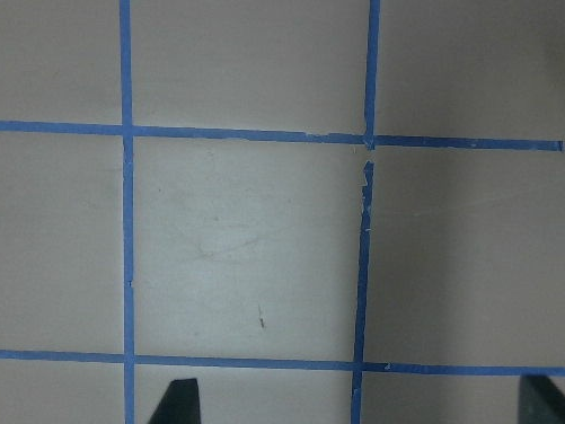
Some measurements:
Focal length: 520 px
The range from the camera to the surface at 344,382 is 555 mm.
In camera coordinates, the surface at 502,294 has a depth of 530 mm.
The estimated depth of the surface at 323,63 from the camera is 502 mm.
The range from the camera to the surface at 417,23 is 491 mm.
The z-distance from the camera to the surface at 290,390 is 560 mm.
